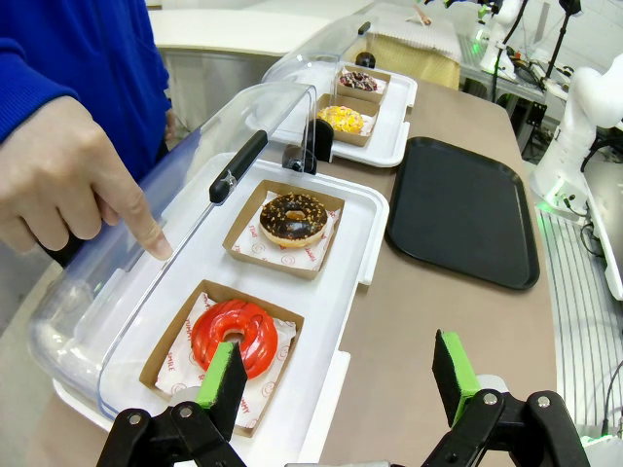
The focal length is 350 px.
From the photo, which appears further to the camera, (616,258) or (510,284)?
(616,258)

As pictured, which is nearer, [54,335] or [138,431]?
[138,431]

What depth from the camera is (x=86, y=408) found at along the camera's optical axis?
28.9 cm

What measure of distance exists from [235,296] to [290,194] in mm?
181

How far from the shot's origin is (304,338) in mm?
397

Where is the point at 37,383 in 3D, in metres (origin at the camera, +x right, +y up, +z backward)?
(-1.026, -0.543, -0.952)

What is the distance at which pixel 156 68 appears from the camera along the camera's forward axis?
54.1cm

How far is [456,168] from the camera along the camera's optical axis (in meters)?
0.660

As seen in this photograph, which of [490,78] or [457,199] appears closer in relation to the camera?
[457,199]

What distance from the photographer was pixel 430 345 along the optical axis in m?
0.404

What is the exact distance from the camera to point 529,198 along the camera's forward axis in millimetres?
620

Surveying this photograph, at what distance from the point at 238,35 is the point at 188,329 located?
4.199 feet

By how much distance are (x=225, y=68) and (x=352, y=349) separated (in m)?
1.451

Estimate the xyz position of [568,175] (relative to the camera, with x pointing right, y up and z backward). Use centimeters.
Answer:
(70.2, 17.3, -77.6)

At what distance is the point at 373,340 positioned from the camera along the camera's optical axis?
40.5cm

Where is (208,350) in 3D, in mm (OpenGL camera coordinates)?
(-105, -114, -338)

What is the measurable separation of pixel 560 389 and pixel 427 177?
1.583ft

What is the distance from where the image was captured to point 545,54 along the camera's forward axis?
6.210 feet

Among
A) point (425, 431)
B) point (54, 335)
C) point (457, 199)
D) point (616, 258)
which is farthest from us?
point (616, 258)

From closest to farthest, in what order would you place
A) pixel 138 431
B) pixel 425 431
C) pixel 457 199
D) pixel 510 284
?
pixel 138 431 < pixel 425 431 < pixel 510 284 < pixel 457 199

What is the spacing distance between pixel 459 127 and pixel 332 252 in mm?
531

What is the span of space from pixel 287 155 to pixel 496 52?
1.523 metres

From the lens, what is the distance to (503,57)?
1.507m
